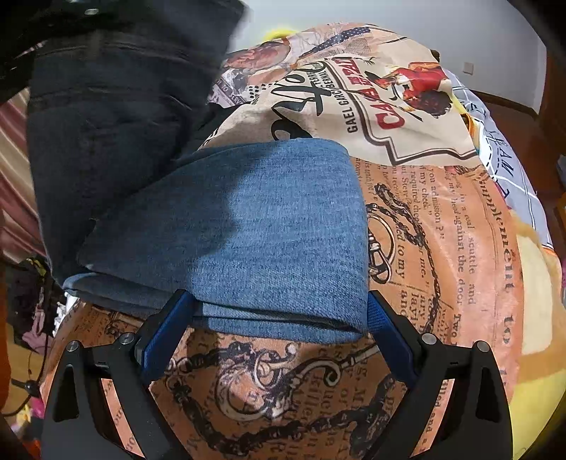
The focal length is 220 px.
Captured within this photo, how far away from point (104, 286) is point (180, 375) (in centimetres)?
8.7

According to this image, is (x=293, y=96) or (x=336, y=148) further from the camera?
(x=293, y=96)

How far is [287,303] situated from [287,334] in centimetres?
2.3

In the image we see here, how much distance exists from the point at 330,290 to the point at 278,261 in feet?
0.095

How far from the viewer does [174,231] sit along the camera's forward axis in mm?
130

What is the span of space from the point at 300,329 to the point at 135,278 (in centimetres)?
10.2

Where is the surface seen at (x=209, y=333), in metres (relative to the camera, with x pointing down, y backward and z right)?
(0.056, -0.112, -0.038)

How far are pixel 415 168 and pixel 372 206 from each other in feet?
0.322

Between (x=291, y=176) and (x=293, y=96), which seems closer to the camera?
(x=291, y=176)

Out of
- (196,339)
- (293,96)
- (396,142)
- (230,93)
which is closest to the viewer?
(196,339)

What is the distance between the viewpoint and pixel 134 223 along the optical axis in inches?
5.49

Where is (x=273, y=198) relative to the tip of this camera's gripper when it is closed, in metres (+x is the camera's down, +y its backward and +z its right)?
(-0.059, -0.006, -0.003)

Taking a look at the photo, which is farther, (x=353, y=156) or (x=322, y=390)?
(x=353, y=156)

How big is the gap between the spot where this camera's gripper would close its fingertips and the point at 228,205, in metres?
0.065

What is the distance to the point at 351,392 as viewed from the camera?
0.086 m

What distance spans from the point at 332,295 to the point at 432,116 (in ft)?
1.104

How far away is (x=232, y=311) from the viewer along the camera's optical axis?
10.4 centimetres

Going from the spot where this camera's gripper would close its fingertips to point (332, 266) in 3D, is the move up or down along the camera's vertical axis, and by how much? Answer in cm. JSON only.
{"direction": "up", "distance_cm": 2.2}

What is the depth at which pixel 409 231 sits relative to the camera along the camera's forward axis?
15.7cm

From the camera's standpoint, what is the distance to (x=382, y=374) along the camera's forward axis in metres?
0.090

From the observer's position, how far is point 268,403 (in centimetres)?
8.5

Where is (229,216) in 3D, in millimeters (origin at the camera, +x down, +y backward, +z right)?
(-12, -132, -29)

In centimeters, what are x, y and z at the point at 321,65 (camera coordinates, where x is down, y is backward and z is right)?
(-28.6, -28.1, 7.6)

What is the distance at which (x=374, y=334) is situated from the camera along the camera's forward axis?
8.9 centimetres

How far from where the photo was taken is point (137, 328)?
0.379ft

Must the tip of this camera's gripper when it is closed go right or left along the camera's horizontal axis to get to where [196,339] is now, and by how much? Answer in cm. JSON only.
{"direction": "left", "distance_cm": 4.7}

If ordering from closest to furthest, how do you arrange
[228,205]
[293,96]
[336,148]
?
[228,205] < [336,148] < [293,96]
